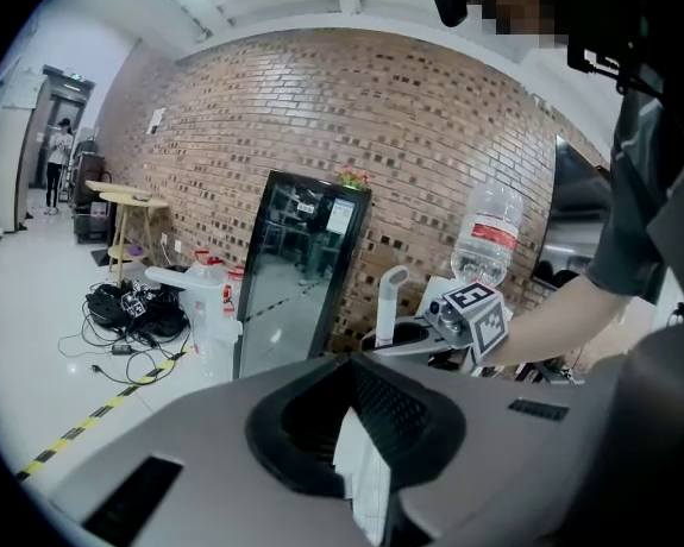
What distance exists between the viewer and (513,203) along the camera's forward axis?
0.530 meters

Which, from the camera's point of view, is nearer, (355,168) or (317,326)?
(317,326)

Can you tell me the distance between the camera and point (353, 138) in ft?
3.015

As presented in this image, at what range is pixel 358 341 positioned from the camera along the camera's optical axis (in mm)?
1194

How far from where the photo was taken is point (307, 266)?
657mm

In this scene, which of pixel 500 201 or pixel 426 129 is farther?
pixel 426 129

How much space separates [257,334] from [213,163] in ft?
4.425

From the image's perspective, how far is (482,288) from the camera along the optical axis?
8.12 inches

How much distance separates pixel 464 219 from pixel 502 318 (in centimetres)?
72.5

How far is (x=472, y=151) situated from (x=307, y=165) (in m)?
1.053

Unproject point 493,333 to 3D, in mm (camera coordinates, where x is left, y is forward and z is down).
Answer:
(-184, 176, 79)

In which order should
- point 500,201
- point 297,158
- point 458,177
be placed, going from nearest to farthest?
point 500,201 → point 458,177 → point 297,158

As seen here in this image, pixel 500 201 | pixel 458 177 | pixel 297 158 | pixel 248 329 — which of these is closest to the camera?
pixel 500 201

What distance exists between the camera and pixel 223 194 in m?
1.150

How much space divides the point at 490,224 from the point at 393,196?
1.806 feet

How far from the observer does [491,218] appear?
1.859ft

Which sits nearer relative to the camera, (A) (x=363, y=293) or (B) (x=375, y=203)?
(B) (x=375, y=203)

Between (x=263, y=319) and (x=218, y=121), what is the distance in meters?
1.631

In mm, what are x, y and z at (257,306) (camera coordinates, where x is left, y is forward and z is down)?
(361, 738, 143)

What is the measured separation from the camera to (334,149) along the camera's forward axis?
954 millimetres

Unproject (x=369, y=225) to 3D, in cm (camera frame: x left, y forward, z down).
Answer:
(-15.9, 101.3, -28.2)

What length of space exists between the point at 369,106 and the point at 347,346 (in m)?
1.609

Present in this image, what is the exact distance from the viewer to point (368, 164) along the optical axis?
36.99 inches
